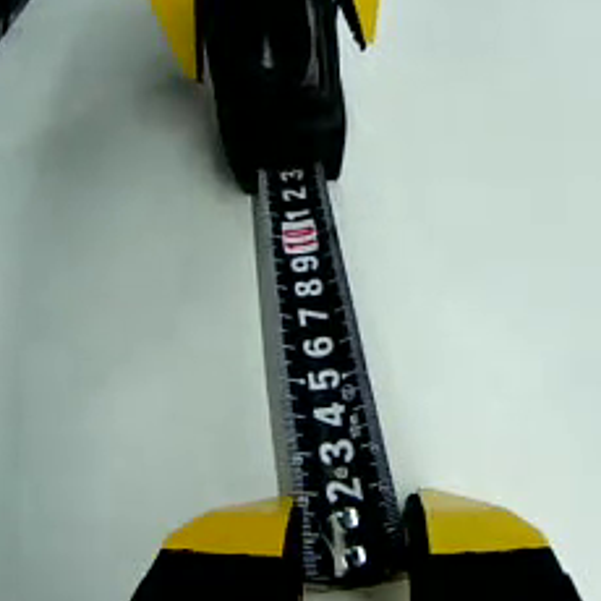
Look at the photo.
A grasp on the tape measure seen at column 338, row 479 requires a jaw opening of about one inch.
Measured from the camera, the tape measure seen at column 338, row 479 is five inches away.
